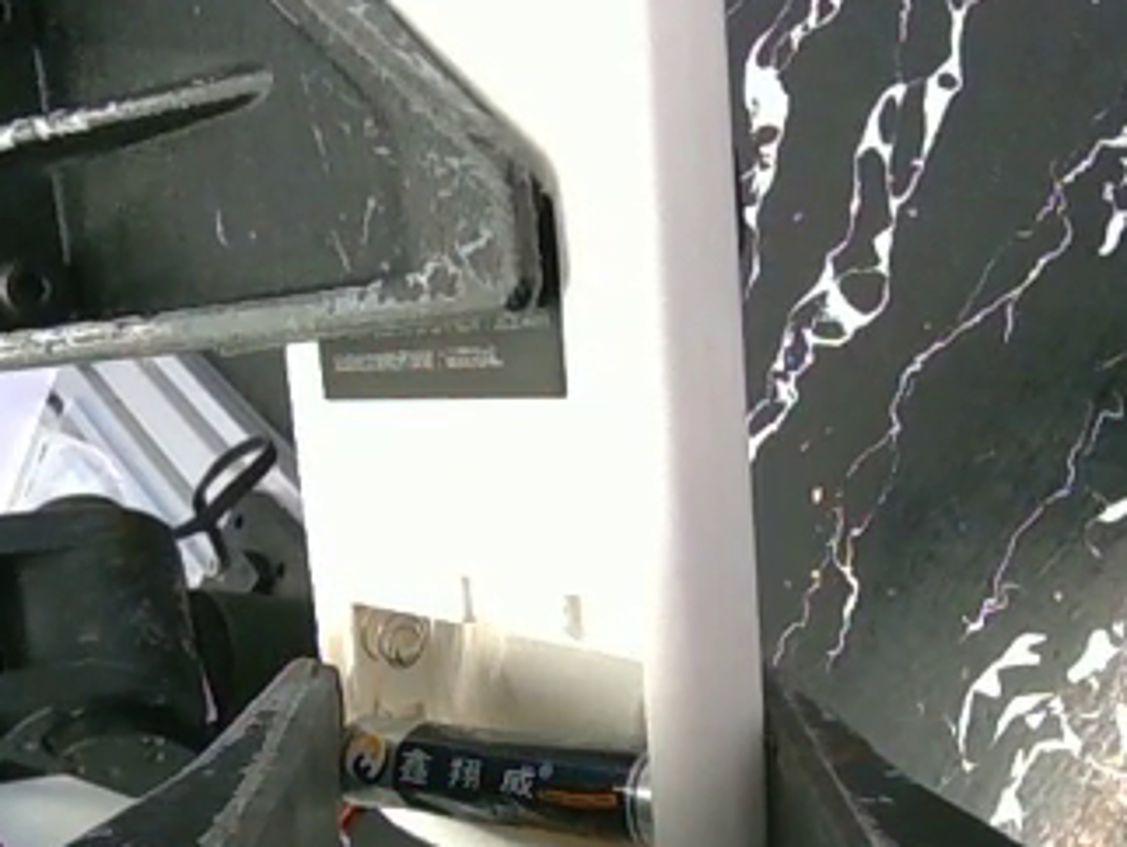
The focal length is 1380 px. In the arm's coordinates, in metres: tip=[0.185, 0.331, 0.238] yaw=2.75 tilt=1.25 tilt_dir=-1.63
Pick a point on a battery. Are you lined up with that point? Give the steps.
Battery: at (407, 764)
Where the gripper would land, going straight down: (557, 704)
Error right in the image ~ -0.004 m
Error up in the image ~ -0.007 m
Image right, in the arm's axes = (cos(yaw), sin(yaw)) = (cos(2.75), sin(2.75)) = (-0.924, 0.382)
Image up, in the arm's axes = (-sin(yaw), cos(yaw)) = (-0.382, -0.924)
Move = error right * image right + error up * image up = -0.004 * (-0.924, 0.382) + (-0.007) * (-0.382, -0.924) = (0.006, 0.005) m
New position = tip + move = (0.185, 0.331) + (0.006, 0.005) = (0.191, 0.336) m
Length of the move = sqrt(0.006**2 + 0.005**2) = 0.008 m
Lined up (within 0.02 m)? 0.008 < 0.02, so yes
